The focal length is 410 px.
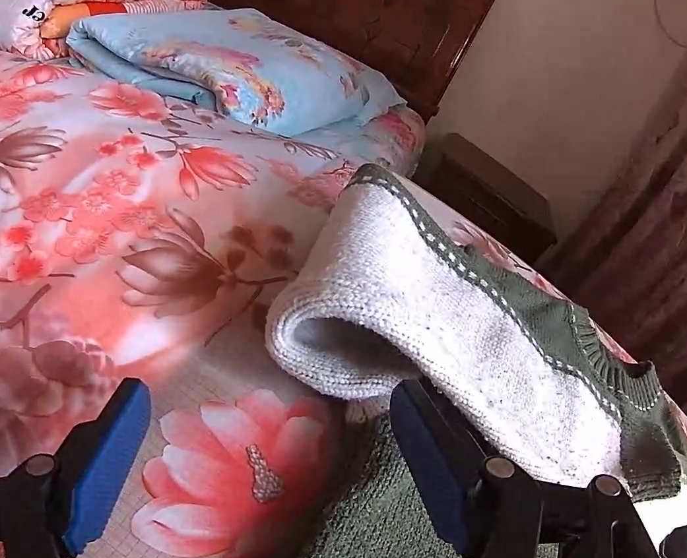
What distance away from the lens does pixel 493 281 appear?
265mm

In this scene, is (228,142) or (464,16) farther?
(464,16)

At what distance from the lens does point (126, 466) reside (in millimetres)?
83

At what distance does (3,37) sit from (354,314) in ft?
3.188

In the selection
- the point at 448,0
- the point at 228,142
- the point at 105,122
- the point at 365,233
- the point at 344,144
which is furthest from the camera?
the point at 448,0

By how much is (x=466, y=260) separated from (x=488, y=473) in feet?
0.612

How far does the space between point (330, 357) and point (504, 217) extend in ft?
4.076

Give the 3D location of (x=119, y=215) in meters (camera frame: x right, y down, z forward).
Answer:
(-0.109, -0.032, 0.177)

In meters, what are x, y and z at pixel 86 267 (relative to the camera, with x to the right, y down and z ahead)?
(-0.109, -0.005, 0.148)

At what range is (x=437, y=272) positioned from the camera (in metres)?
0.211

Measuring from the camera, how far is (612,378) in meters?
0.284

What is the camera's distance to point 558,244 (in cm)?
152.2

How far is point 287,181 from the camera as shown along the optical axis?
281 mm

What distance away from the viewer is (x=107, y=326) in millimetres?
138

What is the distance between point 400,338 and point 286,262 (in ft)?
0.324

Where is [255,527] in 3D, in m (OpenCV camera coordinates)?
(-0.026, 0.085, 0.118)

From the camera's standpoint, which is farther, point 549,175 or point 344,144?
point 549,175

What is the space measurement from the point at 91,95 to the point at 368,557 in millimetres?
352

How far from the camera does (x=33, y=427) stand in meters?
0.099

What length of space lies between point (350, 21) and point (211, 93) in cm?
101.6

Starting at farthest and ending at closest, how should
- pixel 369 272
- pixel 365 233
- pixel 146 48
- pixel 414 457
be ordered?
pixel 146 48 > pixel 365 233 > pixel 369 272 > pixel 414 457

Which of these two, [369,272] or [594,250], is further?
[594,250]

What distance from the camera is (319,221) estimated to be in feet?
0.836
